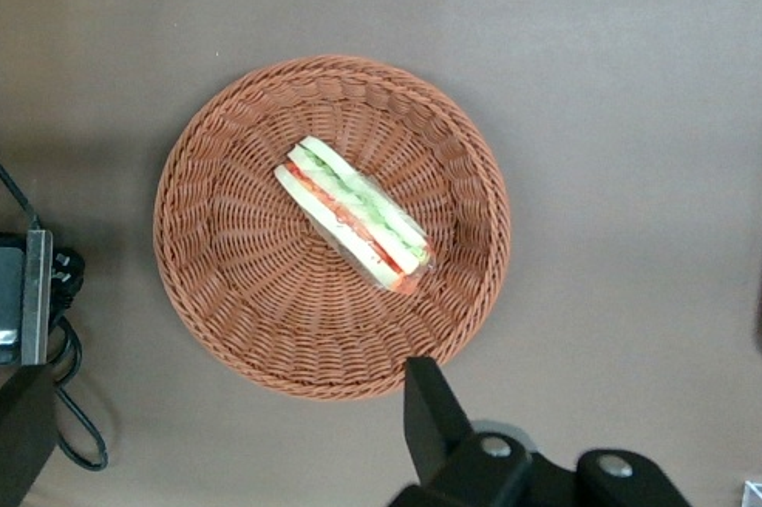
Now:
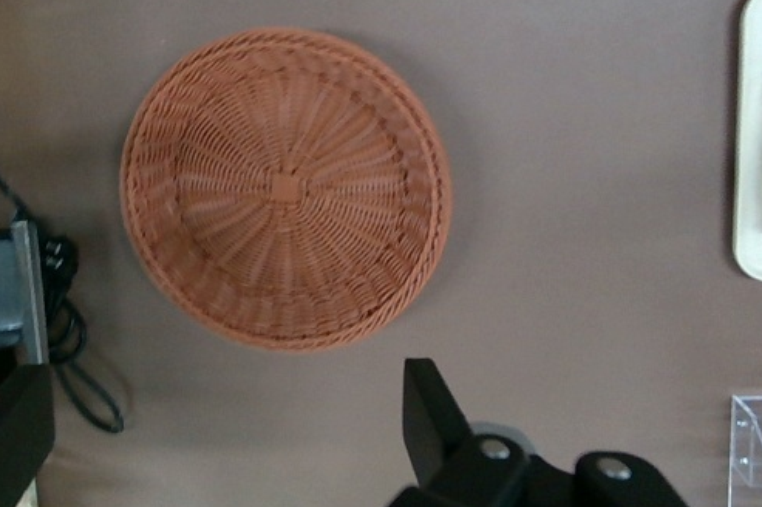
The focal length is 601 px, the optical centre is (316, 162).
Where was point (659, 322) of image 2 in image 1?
[684, 400]
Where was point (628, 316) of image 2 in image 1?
[654, 391]
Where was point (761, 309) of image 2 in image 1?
out of view
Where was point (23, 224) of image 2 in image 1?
[42, 232]
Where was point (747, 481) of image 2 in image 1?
out of view
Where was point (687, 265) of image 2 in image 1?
[718, 345]
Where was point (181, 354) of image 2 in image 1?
[183, 389]
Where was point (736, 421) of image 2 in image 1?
out of view
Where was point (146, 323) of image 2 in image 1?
[149, 352]
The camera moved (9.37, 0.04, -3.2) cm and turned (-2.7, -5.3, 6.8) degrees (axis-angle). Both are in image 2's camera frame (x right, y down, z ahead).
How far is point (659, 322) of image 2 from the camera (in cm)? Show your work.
Same point in image 1: (684, 400)
Lens distortion: small
Without the rotation = (684, 400) rotated by (2.7, 5.3, -6.8) degrees = (784, 332)
Parallax in x = 784 − 659 = 125 px
Pixels from centre = 784 − 316 = 468 px
Depth = (focal length × move right − pixels from centre × move ahead) / parallax = (601 × 9.37 − 468 × (-3.2)) / 125 = (5631.37 − (-1497.6)) / 125 = 7128.97 / 125 = 57.0 cm
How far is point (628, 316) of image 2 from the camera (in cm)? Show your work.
Same point in image 1: (654, 391)
Lens distortion: small
Without the rotation = (654, 391) rotated by (2.7, 5.3, -6.8) degrees = (750, 325)
Parallax in x = 750 − 628 = 122 px
Pixels from centre = 750 − 316 = 434 px
Depth = (focal length × move right − pixels from centre × move ahead) / parallax = (601 × 9.37 − 434 × (-3.2)) / 122 = (5631.37 − (-1388.8)) / 122 = 7020.17 / 122 = 57.5 cm
